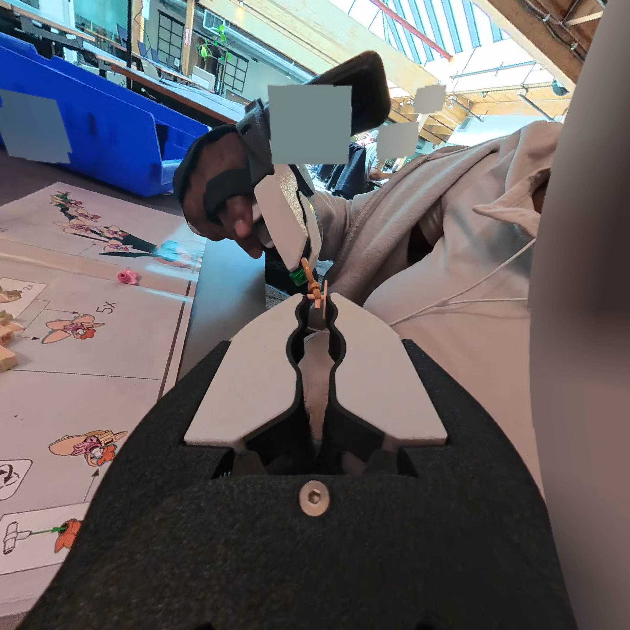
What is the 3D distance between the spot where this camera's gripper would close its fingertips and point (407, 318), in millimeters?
136

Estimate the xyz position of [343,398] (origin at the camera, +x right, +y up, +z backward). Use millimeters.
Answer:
(8, -23, -74)

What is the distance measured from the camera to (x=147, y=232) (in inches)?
12.36

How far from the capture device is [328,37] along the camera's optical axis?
480.0cm

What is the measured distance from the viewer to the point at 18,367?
0.477 ft

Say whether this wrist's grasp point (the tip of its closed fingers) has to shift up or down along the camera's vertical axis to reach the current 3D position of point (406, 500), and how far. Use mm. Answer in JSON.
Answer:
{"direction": "down", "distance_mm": 43}

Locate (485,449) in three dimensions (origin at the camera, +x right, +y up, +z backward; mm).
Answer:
(39, -31, -61)

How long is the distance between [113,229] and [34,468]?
0.259m

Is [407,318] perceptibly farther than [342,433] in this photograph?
Yes

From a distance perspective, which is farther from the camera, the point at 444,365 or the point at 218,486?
the point at 444,365

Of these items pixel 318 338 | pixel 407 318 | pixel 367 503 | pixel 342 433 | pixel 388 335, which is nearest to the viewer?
pixel 367 503

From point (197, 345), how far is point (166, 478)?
0.536 ft

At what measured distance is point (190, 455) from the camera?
61 millimetres

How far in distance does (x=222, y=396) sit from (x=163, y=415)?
15 millimetres

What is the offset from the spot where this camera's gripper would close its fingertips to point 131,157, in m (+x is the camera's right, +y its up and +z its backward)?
(-0.233, 0.192, -0.191)

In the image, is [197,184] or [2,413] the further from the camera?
[197,184]

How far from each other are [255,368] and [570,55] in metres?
6.048

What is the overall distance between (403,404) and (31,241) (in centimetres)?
31.2

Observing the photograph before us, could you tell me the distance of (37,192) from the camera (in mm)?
289

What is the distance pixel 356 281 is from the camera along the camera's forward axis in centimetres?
34.0

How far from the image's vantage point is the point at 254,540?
0.045 metres

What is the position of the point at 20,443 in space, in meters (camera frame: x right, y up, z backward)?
(-0.134, -0.059, -0.121)

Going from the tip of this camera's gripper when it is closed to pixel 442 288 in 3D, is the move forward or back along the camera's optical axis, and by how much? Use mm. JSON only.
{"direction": "forward", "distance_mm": 104}

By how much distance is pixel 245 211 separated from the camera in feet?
0.564

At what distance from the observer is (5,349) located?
142 millimetres

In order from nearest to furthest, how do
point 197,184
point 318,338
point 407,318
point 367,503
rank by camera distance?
point 367,503, point 197,184, point 407,318, point 318,338

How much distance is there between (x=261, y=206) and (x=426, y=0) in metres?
7.394
